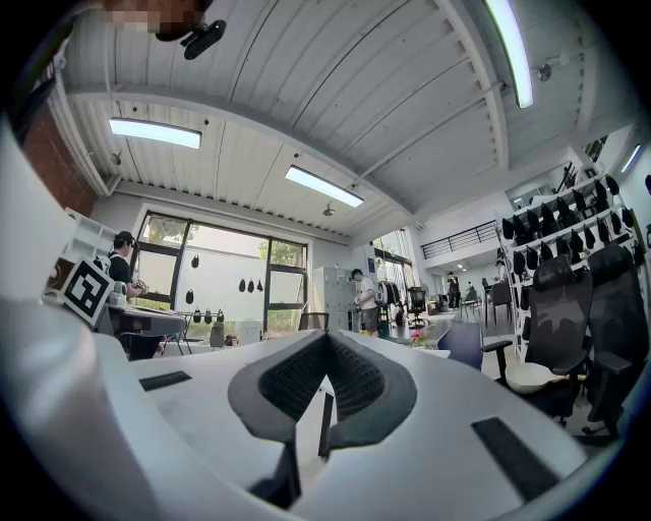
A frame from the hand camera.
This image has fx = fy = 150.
In the real scene, point (236, 208) and point (237, 261) are separated by 105 centimetres, point to point.
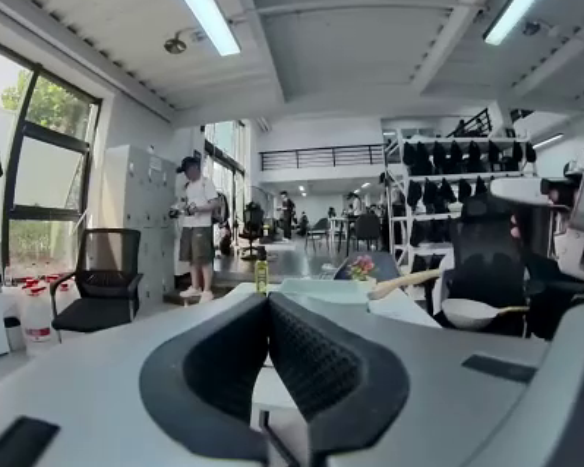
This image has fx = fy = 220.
In the real scene, point (150, 15) and point (316, 267) are separated by 377 centimetres, point to point.
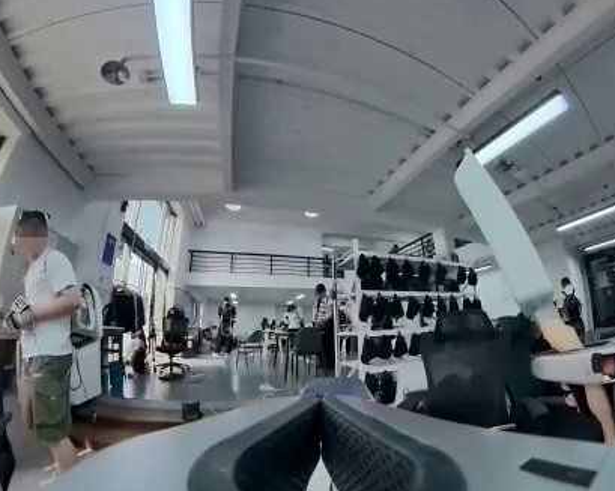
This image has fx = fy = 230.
In the real scene, point (244, 122) and point (472, 134) are separated by 222 centimetres, point to point.
